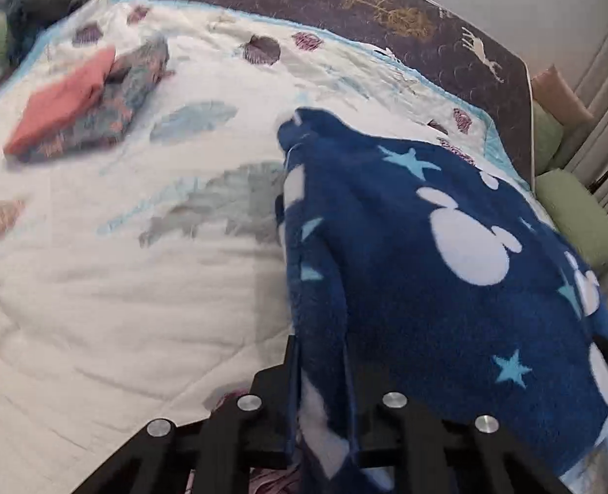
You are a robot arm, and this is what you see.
Guess how far point column 350, row 183 is from the lens. Answer in mm. A rough figure will do. Number only. 183
Guess how far the white feather-print quilt seen at column 96, row 288 is from the lens. Answer in mm. A rough figure will do. Number only. 158
Guess how far point column 263, row 419 is from the lens. Answer in mm. A rough figure will do. Number only. 71
Guess how far point column 565, row 337 is from the lens. Answer in mm. A rough figure will do. Number only. 142
Guess how far point column 241, row 467 is from the lens. Answer in mm. A rough figure will do. Number only. 55
Guess how far point column 174, row 58 is from the lens. Answer in mm. A rough figure will do. Number only. 571
